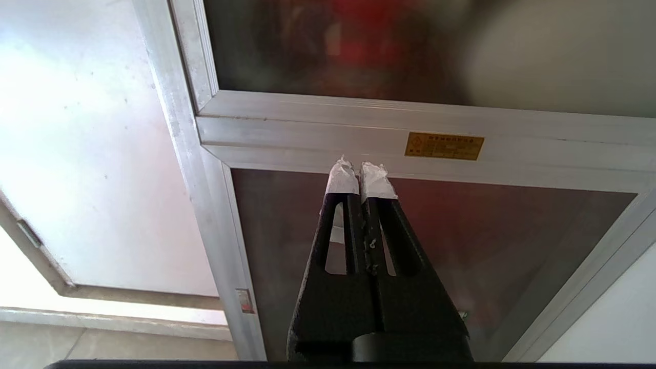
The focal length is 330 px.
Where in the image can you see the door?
[359,45]

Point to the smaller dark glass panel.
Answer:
[487, 236]

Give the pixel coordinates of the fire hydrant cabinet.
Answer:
[205,153]

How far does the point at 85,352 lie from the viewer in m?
1.058

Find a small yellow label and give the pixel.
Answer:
(444, 146)

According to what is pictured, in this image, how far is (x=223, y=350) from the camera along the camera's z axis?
1035mm

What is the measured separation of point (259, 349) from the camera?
0.785 meters
